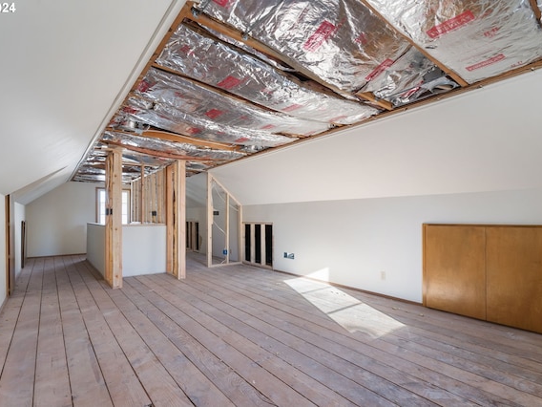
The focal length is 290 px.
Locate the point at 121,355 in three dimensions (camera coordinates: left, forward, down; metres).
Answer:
(1.25, 2.44, 1.28)

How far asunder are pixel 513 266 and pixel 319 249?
2.67 metres

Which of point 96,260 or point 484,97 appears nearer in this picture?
point 484,97

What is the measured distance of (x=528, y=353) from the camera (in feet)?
7.98

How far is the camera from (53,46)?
1.18 m

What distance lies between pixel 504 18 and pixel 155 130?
3.56m

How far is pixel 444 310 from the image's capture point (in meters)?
3.46

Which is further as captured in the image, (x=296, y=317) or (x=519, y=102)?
(x=296, y=317)

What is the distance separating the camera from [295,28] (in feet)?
5.37

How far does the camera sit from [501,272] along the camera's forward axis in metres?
3.06

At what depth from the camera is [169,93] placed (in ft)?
8.18

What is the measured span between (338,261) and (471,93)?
3.06 meters

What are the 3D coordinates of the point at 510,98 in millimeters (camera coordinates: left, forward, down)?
(-1876, 2203, -820)

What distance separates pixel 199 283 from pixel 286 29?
166 inches

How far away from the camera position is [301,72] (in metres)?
2.10

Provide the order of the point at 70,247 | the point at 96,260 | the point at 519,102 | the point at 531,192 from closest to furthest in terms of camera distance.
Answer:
1. the point at 519,102
2. the point at 531,192
3. the point at 96,260
4. the point at 70,247

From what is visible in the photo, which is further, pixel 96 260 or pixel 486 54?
pixel 96 260

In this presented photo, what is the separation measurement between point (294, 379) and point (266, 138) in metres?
2.72

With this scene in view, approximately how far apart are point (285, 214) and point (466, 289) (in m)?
3.21

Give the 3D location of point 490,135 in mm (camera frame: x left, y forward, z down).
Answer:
(-1970, 2517, -611)

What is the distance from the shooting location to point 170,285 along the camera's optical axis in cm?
477

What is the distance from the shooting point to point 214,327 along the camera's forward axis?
3016mm

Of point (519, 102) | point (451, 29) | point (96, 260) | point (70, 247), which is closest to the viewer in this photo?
point (451, 29)
